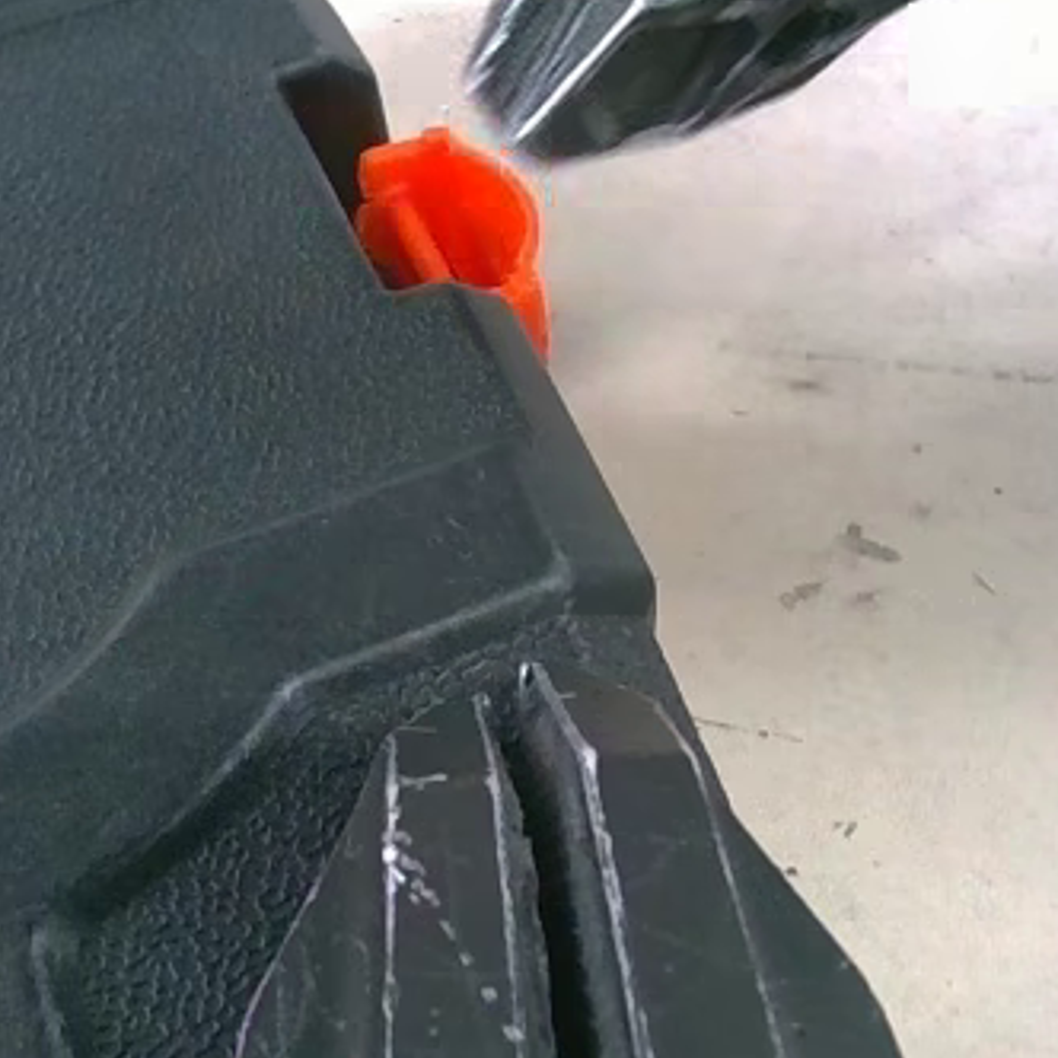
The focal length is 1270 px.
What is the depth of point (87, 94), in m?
0.137
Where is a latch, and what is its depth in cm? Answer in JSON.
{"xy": [444, 218], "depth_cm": 13.8}
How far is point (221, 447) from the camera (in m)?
0.113
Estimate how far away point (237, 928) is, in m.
0.093
